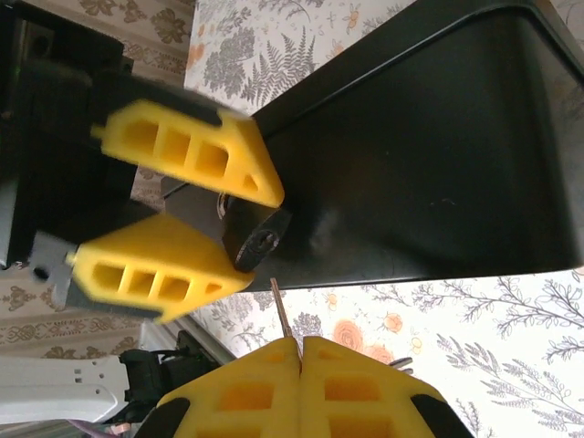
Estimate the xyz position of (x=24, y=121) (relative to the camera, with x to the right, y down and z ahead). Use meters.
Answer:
(-0.083, -0.030, 0.108)

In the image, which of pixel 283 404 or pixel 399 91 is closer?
pixel 283 404

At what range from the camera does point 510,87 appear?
0.091m

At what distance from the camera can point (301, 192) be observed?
0.471ft

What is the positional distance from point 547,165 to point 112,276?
14.3 cm

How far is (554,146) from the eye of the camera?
0.091 m

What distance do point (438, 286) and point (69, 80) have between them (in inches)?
10.67

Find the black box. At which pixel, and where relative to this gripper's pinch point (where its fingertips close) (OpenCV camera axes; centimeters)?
(429, 137), offset (3.9, -6.0, 1.4)

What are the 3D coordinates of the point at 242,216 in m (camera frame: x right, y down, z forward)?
(-0.021, -0.001, 0.146)

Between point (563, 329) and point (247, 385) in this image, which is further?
point (563, 329)

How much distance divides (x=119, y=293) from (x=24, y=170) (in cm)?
5.1

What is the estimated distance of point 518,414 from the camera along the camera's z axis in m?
0.235

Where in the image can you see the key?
[284, 315]

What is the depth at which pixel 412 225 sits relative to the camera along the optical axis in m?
0.114

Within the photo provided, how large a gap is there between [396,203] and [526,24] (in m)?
0.059

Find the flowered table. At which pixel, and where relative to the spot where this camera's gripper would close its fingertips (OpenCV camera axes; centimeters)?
(474, 338), offset (13.1, 5.3, 16.6)

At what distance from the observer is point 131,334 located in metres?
0.795

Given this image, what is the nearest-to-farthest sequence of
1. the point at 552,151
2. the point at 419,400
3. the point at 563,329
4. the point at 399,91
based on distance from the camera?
the point at 419,400
the point at 552,151
the point at 399,91
the point at 563,329

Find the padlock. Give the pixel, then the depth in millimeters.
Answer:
[248,229], 139 millimeters

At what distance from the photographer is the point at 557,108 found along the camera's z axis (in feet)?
0.313

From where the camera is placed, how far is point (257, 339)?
46.1 cm
